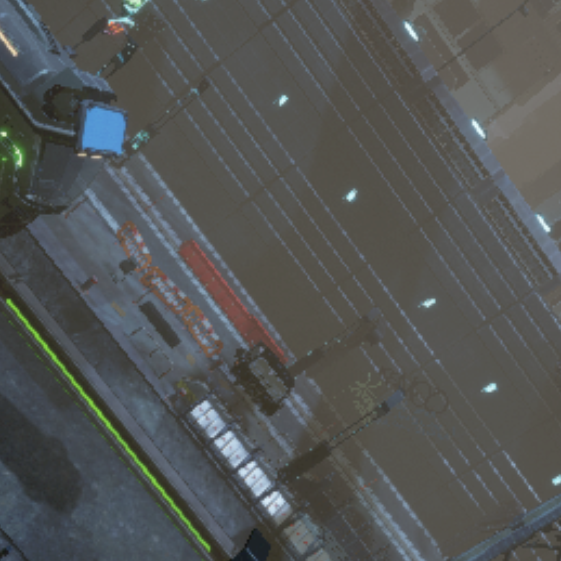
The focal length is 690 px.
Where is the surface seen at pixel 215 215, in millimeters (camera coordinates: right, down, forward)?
(-3067, -3190, 36228)

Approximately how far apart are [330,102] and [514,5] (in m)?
24.2

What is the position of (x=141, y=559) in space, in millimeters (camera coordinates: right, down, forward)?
(-3481, 7249, 18045)

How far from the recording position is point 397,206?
112 feet

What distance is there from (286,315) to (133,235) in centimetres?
1174

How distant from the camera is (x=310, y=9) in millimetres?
33851

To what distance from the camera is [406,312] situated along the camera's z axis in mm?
35056

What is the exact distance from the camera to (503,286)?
33512 millimetres

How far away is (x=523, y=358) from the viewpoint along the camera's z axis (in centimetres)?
3370

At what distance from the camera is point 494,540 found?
2238 cm

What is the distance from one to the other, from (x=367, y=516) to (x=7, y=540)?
18997 millimetres

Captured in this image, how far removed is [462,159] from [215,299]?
1378cm

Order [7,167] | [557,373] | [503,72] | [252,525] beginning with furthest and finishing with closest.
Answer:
[503,72]
[557,373]
[252,525]
[7,167]

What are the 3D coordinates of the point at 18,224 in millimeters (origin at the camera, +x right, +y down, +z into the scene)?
(-7231, -1506, 20900)

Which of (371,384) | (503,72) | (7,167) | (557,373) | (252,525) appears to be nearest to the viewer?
(7,167)

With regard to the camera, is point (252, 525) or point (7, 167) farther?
point (252, 525)

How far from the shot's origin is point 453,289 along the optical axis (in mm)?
34020

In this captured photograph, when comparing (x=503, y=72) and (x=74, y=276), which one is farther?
(x=503, y=72)

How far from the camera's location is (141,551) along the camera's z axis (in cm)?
1828

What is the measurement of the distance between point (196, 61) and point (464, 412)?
72.2ft

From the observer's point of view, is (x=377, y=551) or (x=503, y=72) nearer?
(x=377, y=551)

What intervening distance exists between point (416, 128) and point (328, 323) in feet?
34.8

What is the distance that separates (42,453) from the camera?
17781mm
